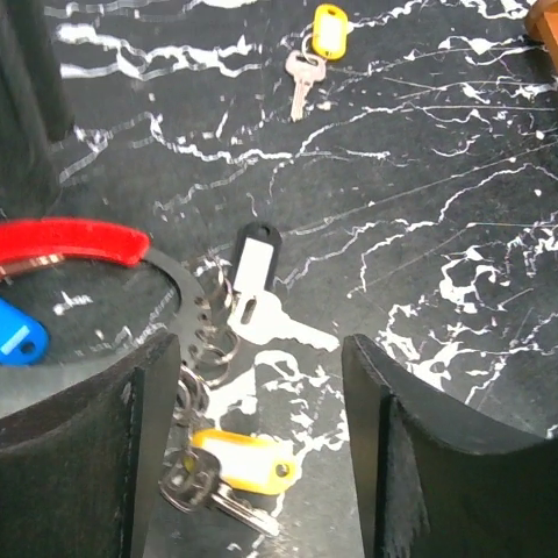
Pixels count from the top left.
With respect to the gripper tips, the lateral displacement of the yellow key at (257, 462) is four millimetres to the left.
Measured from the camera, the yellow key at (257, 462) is two hundred seventeen millimetres away.
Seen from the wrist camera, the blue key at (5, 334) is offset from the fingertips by one hundred seven millimetres to the left.
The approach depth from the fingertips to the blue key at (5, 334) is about thirty-six millimetres.
